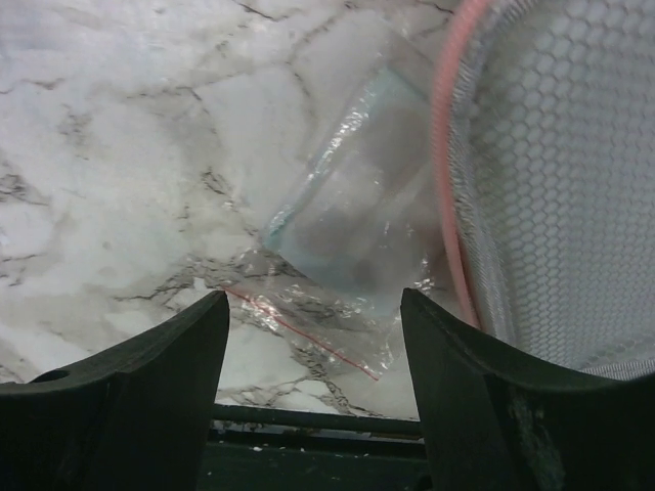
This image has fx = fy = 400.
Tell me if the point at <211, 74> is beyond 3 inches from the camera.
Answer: yes
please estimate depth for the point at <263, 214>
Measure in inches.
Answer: 7.0 inches
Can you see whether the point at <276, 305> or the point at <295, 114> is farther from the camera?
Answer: the point at <276, 305>
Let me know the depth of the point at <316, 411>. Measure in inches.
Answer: 8.6 inches
